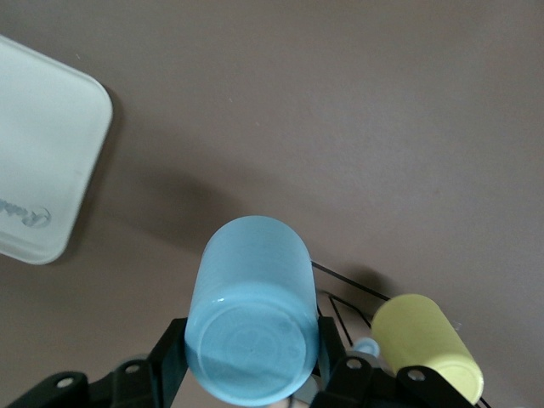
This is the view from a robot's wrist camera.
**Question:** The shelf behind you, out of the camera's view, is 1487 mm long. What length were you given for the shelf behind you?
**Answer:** 1487 mm

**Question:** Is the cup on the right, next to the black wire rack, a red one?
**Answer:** No, it's yellow.

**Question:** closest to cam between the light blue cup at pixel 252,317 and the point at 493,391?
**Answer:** the light blue cup at pixel 252,317

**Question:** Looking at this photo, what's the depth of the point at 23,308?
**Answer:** 39.4 cm

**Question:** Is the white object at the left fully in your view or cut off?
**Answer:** It is cut off by the left edge of the picture.

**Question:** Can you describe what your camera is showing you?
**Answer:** A light blue cup, a yellow cup on a black wire rack, and part of a white plastic object sit on a plain grey-brown surface, with black gripper parts along the bottom edge.

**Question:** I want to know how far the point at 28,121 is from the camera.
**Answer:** 35.3 cm

